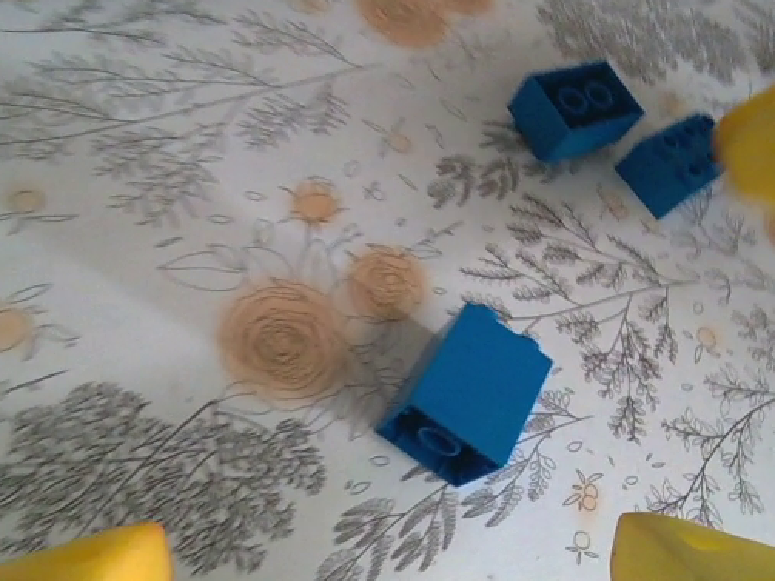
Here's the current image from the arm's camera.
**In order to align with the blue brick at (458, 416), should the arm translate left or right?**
right

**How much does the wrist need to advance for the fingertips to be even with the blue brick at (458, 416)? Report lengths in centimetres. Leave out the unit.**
6.5

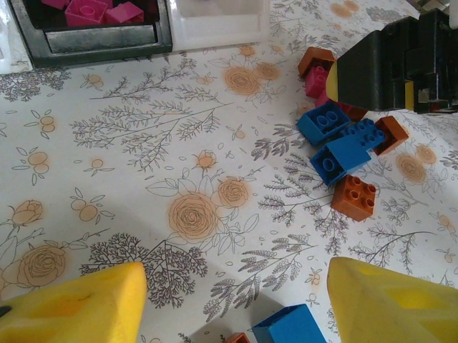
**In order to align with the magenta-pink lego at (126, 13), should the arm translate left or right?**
left

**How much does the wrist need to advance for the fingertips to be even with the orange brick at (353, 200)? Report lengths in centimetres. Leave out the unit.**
14.3

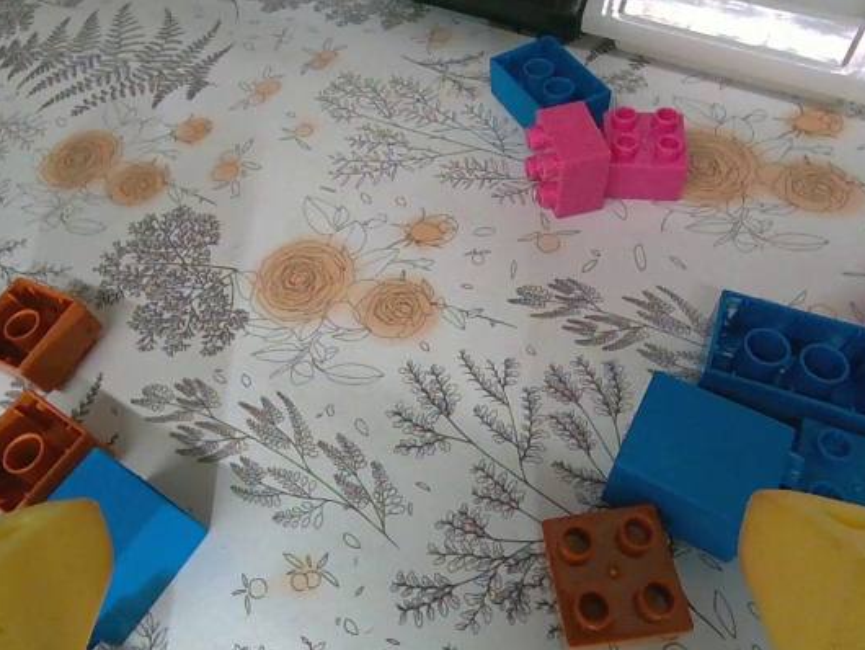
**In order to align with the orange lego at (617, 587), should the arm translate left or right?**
right

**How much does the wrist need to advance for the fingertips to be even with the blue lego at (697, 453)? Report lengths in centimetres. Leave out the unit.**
6.3

